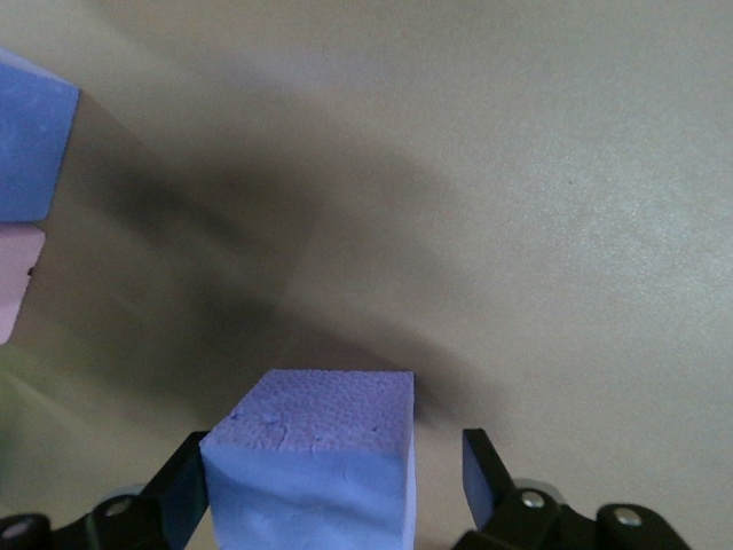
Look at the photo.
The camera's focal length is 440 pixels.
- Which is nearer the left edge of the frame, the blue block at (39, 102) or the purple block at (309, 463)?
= the blue block
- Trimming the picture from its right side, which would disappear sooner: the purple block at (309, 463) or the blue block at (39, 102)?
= the purple block
